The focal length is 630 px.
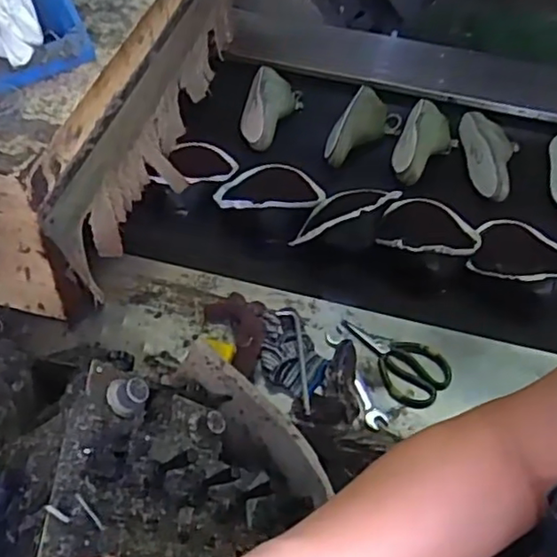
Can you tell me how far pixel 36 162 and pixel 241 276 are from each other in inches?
15.19

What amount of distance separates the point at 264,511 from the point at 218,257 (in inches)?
17.53

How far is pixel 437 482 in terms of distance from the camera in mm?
399

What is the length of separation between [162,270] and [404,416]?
45.3 centimetres

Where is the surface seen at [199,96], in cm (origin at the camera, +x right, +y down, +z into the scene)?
(-16.3, -37.4, 129.2)

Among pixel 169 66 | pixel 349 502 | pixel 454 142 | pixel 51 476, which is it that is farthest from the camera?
pixel 454 142

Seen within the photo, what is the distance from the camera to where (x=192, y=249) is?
1081 mm

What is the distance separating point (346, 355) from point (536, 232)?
458 mm

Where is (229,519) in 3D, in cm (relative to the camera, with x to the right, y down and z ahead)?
(-6.0, 29.3, 76.1)

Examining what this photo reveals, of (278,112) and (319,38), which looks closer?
(278,112)

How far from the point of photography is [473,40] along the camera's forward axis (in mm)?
2288

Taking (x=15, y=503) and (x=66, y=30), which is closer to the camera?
(x=15, y=503)

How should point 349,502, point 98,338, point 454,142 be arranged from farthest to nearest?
point 454,142, point 98,338, point 349,502

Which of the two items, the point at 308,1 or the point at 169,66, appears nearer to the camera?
the point at 169,66

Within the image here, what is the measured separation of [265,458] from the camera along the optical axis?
0.846 metres

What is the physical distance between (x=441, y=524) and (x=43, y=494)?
41.9cm

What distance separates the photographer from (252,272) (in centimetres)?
105.3

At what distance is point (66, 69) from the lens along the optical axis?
0.849 metres

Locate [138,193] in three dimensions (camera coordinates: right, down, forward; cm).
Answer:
(-23.9, -14.5, 107.6)

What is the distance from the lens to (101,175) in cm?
96.0

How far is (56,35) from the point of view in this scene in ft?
2.855

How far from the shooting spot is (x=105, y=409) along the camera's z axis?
2.355 ft

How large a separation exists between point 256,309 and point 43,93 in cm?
42.7
